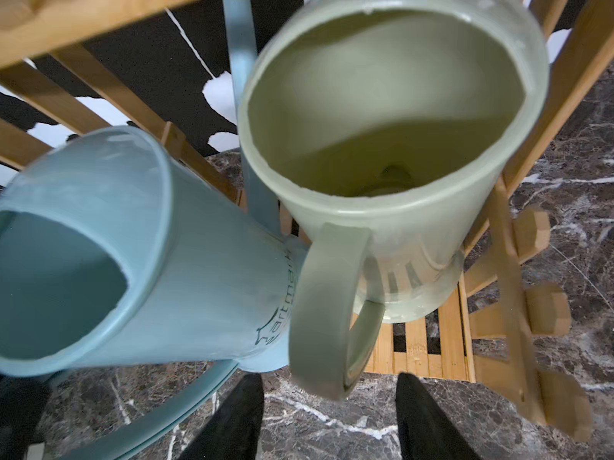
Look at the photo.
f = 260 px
delta depth the spot at <114, 368> vs the spot at <524, 309>? Use centimeters. No need to be exact. Format: JSON
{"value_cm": 25}

the depth at the spot at <543, 224>? Use centimeters. No need to be exact. Format: JSON
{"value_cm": 11}

Which of these two is further from the camera: the spot at <171, 99>, the spot at <527, 53>? Format: JSON
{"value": "spot at <171, 99>"}

how far is it the spot at <171, 99> to the spot at <406, 255>
Use centimeters. No need to be exact. Format: JSON
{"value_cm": 40}

What distance separates the spot at <109, 26> from the camera? Use centimeters. No need to be exact. Format: JSON
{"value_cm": 8}

How far is the spot at <406, 255> from where the picture was taken? Use centimeters. No need to be exact. Format: JSON
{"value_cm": 11}

